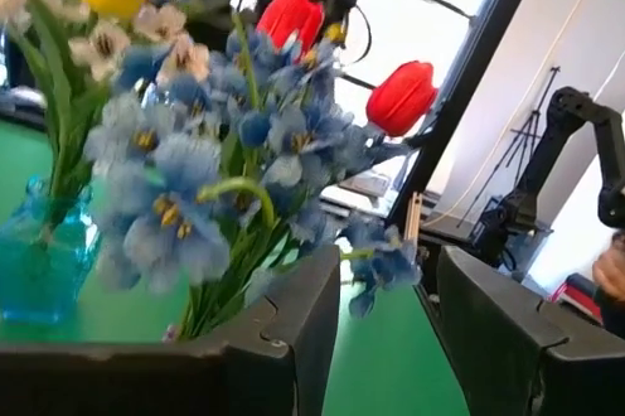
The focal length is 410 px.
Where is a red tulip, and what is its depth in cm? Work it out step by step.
Position in the image: (402, 98)
Edges: (377, 124), (433, 68)
Apparent size = sqrt((433 - 377)^2 + (124 - 68)^2) = 79 px
Real size: about 4.4 cm
Distance = focal length * real size / apparent size = 410 * 4.4 / 79 = 22.8 cm
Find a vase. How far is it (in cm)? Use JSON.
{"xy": [43, 243], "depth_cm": 31.6}
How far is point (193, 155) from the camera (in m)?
0.100
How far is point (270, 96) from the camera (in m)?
0.163
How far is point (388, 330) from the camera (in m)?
0.567
